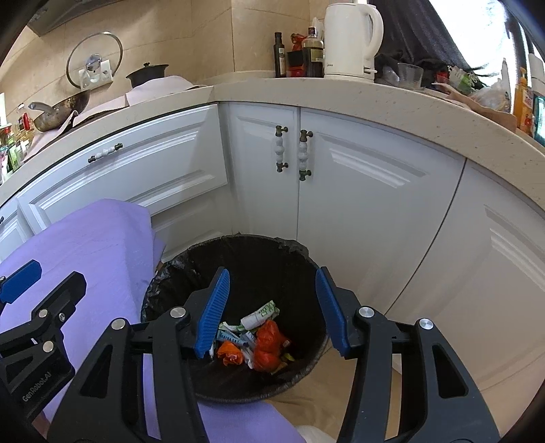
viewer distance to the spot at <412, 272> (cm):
33
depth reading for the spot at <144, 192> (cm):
59
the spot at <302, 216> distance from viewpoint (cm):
55
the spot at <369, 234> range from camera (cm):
40
